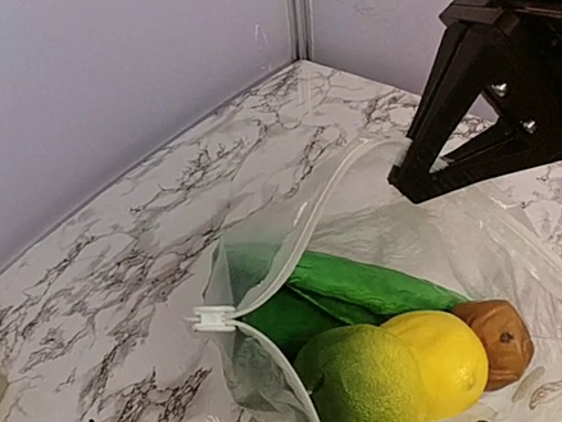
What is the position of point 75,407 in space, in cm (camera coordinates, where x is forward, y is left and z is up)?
(36.4, 20.4, -19.2)

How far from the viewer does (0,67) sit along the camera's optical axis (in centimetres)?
42.7

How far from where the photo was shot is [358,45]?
76.7cm

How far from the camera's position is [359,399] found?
18.2 cm

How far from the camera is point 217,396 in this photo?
0.368 meters

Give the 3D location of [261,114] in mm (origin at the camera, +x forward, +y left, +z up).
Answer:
(690, 32, 156)

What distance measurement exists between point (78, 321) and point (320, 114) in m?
0.463

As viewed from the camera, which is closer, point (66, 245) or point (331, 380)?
point (331, 380)

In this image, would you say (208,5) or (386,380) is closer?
(386,380)

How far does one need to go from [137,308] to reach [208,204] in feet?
0.549

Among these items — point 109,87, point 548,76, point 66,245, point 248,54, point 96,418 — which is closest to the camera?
point 548,76

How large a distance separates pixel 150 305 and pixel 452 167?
0.365 meters

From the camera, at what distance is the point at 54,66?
485 mm

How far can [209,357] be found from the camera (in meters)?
0.398

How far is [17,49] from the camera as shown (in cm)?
43.6

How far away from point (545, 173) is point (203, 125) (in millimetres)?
532

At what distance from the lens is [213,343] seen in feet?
1.343

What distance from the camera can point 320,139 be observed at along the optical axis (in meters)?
0.628

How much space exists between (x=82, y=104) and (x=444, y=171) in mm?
517

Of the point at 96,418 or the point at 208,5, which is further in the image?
the point at 208,5

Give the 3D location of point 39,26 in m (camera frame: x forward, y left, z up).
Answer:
(0.445, 0.297, 0.231)

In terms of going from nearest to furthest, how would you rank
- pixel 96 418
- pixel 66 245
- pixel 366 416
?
pixel 366 416 → pixel 96 418 → pixel 66 245

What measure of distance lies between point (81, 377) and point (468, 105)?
1.375 feet
